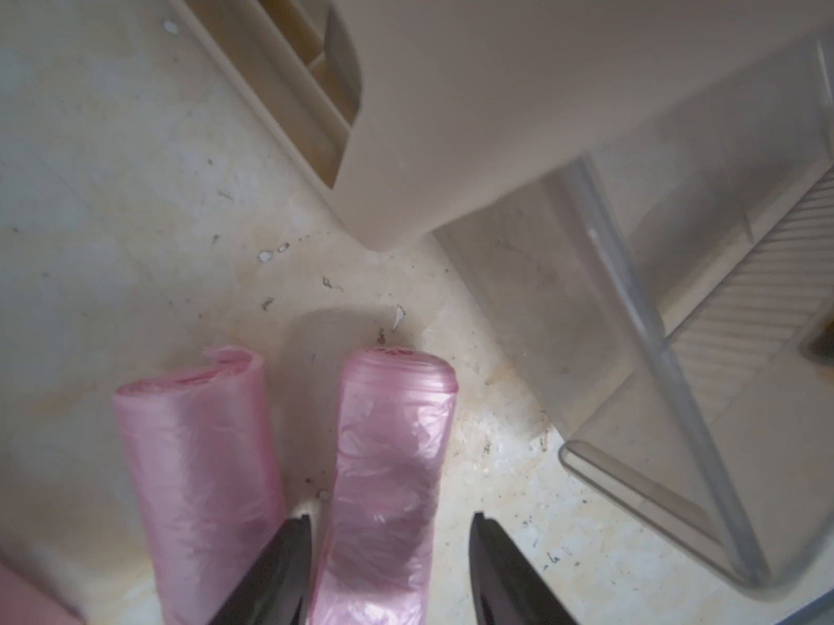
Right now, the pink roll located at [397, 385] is 37 millimeters from the gripper tips.
